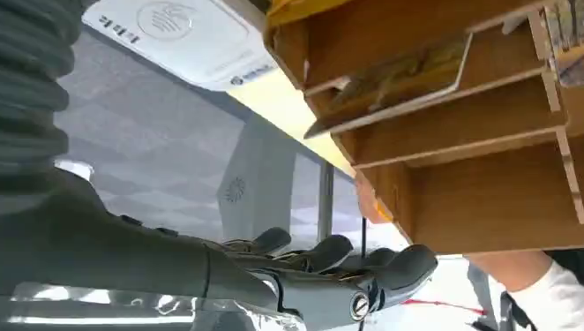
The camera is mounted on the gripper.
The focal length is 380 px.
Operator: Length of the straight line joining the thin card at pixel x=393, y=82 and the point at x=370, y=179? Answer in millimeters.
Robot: 90 mm
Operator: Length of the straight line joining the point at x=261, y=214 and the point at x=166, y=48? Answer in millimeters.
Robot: 1068 mm
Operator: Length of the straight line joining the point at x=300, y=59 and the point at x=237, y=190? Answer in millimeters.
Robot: 1189 mm
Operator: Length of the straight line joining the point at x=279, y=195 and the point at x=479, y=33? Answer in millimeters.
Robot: 1223 mm
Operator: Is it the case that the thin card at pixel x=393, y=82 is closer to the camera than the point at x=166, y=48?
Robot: Yes
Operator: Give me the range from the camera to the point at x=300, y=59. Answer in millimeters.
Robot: 187 mm
